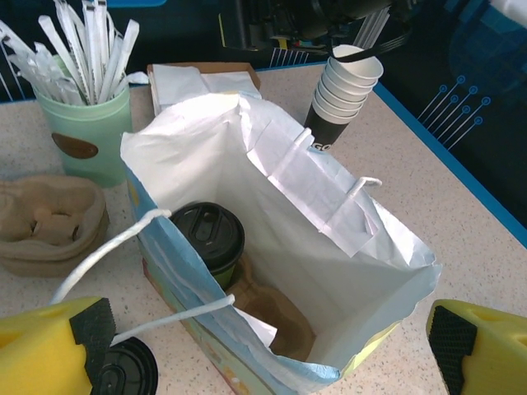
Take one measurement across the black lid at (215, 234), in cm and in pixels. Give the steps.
Real size ≈ 7.9 cm
Edges: (193, 204), (235, 261)
Apparent size = √((235 − 193)² + (261 − 204)²) = 71 px
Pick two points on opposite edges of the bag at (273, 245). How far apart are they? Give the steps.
Real size ≈ 21.1 cm
Edges: (168, 108), (362, 360)
Apparent size = √((362 − 168)² + (360 − 108)²) = 318 px
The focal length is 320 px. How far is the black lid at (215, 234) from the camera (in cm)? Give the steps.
Distance from the camera = focal length × real size / apparent size = 320 × 7.9 / 71 = 35.6 cm
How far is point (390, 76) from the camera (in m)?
0.86
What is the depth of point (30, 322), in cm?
7.3
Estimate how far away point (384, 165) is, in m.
0.67
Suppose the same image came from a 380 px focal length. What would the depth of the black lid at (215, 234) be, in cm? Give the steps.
Distance from the camera = focal length × real size / apparent size = 380 × 7.9 / 71 = 42.3 cm
